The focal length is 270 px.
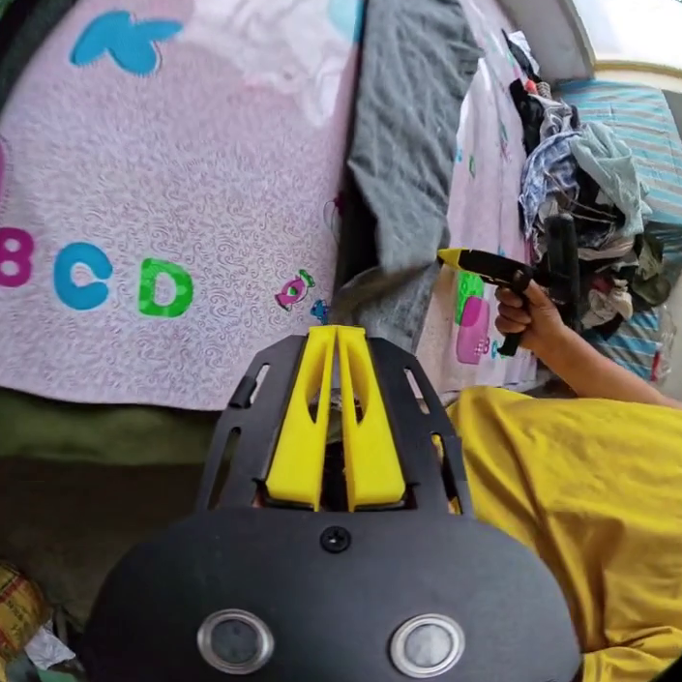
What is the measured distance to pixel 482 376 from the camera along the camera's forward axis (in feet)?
1.709

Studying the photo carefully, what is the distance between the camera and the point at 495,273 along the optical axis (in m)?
0.277

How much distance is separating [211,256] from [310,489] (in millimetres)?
165

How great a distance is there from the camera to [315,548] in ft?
0.150

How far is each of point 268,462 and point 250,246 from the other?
16.2 centimetres

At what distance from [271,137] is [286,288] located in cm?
12.7

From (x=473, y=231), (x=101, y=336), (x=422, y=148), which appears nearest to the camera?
(x=101, y=336)

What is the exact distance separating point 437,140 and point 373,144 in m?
0.134

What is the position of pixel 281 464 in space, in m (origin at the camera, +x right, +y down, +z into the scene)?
(-0.016, 0.033, 0.067)

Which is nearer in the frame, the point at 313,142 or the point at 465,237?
the point at 313,142

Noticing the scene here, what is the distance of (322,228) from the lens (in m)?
0.226

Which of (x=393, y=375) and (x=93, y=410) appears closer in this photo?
(x=393, y=375)

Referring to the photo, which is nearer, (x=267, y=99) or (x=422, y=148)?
(x=267, y=99)

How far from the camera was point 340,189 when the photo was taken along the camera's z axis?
0.757ft

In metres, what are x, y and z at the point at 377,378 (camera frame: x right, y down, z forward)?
(0.013, 0.013, 0.094)

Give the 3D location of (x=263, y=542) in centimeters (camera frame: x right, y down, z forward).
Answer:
(-1.5, 4.2, 4.6)

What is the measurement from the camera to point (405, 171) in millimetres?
270

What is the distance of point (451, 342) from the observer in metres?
0.399

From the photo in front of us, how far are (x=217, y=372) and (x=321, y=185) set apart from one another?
7.06 inches

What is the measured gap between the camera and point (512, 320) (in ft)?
0.960

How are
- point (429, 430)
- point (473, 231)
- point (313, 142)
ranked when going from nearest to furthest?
point (429, 430), point (313, 142), point (473, 231)

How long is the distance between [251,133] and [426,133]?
237 millimetres

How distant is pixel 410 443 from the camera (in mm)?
73
